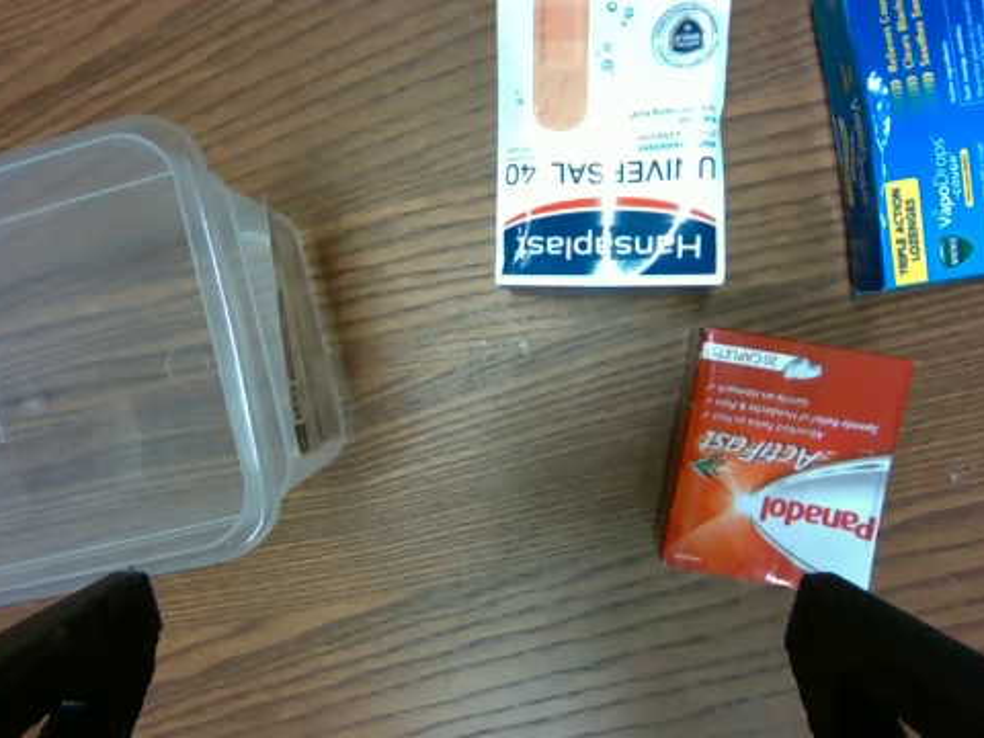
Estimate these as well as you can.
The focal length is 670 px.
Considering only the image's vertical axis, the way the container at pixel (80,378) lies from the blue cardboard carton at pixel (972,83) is down.
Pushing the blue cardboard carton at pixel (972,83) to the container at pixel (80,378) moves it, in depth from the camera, farther
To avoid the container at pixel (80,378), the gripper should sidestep right.
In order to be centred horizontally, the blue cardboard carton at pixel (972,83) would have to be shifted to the left.
